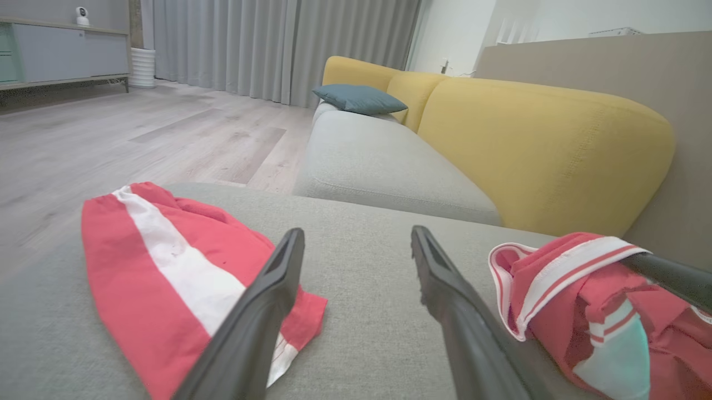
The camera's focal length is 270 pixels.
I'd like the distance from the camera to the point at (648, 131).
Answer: Roughly 58.3 centimetres.
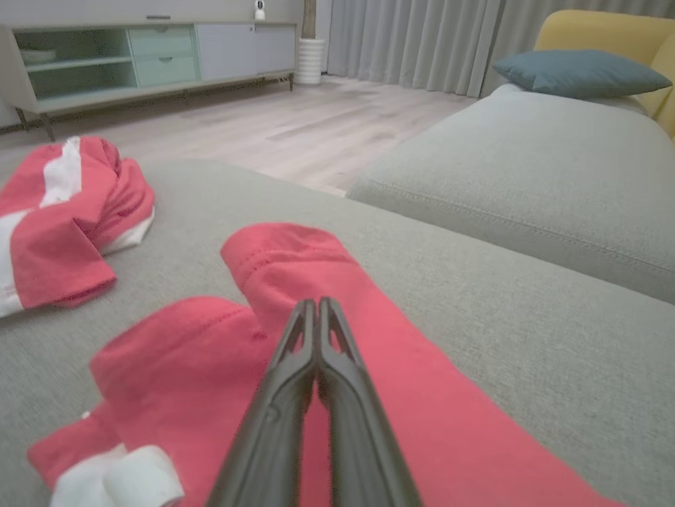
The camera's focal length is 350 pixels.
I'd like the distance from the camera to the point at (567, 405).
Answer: Roughly 18.0 centimetres.
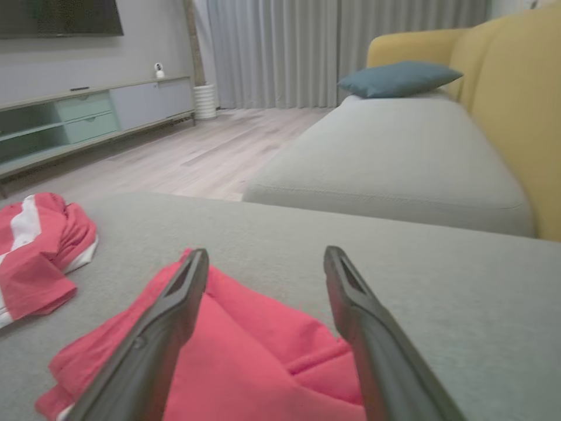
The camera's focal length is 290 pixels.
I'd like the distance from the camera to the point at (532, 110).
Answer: Roughly 64.9 centimetres.
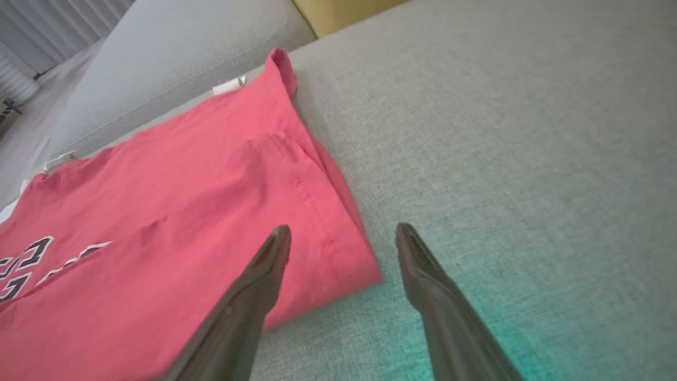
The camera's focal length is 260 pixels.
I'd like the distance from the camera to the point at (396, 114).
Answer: Roughly 16.6 centimetres.
